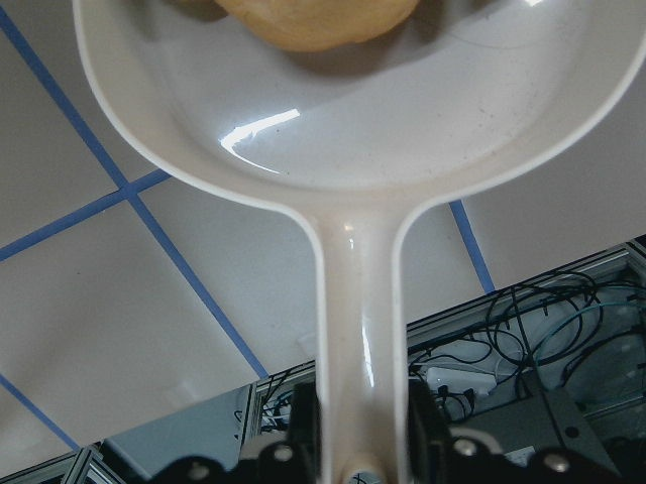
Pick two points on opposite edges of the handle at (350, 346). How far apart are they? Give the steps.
True size ≈ 2.8 cm
Endpoints: (318, 348), (405, 345)
Apparent size = sqrt((405 - 318)^2 + (348 - 345)^2) = 87 px
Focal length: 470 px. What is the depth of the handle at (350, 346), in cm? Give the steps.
Depth = focal length * true size / apparent size = 470 * 2.8 / 87 = 15.1 cm
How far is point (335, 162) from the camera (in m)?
0.220
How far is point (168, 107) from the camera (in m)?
0.209
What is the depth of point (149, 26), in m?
0.209
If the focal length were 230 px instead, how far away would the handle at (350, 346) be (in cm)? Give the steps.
Depth = focal length * true size / apparent size = 230 * 2.8 / 87 = 7.4 cm
